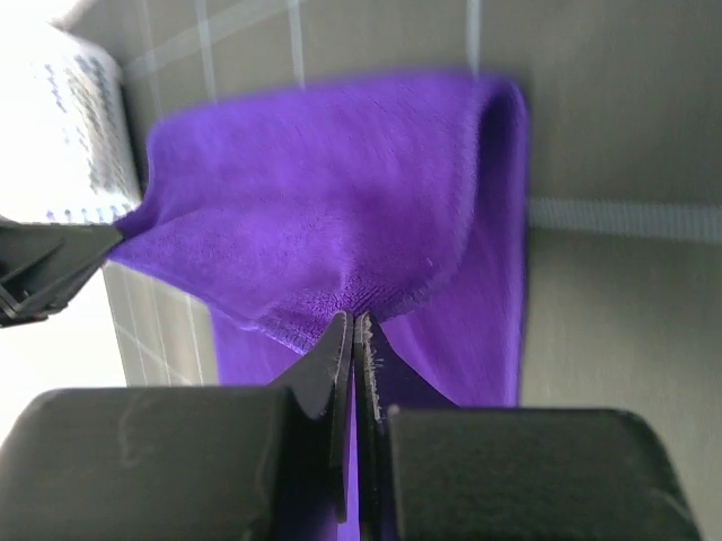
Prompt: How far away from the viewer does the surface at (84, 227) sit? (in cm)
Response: Roughly 30.9cm.

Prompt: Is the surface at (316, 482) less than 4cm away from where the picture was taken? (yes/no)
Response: No

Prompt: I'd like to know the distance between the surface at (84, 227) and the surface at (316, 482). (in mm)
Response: Looks like 323mm.

